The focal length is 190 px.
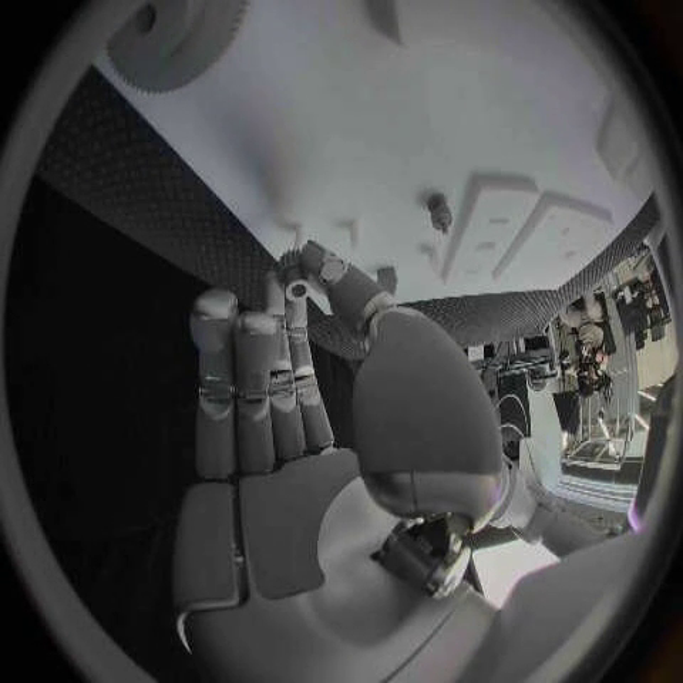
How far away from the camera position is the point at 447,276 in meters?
0.185

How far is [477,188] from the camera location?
0.282 ft

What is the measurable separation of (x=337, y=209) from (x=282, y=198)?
38 millimetres

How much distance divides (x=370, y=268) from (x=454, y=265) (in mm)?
85

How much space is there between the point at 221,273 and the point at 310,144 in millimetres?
155

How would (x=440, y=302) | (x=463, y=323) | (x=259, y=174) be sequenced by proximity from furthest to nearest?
(x=463, y=323), (x=440, y=302), (x=259, y=174)

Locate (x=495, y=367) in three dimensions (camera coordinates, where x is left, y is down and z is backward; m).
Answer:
(-0.906, 0.123, -0.864)

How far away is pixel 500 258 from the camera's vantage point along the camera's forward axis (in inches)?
5.62

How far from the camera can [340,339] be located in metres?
0.442

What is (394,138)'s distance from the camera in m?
0.074

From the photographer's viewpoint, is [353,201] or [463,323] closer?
[353,201]

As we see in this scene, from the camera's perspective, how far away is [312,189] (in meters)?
0.105

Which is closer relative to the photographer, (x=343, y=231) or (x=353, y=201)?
(x=353, y=201)

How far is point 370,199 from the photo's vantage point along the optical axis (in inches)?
4.40

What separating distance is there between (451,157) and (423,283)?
14.1 centimetres

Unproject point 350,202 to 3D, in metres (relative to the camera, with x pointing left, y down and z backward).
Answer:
(-0.010, -0.073, -0.114)

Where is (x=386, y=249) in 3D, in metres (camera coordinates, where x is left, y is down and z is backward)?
(-0.044, -0.064, -0.158)

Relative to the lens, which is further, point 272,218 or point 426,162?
point 272,218

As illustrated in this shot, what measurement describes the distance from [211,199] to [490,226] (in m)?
0.204

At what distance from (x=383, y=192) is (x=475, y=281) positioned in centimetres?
15.9

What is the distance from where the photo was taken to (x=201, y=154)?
2.76 inches

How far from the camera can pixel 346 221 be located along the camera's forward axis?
13.0 cm

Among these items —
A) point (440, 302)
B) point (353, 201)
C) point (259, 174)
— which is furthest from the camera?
point (440, 302)
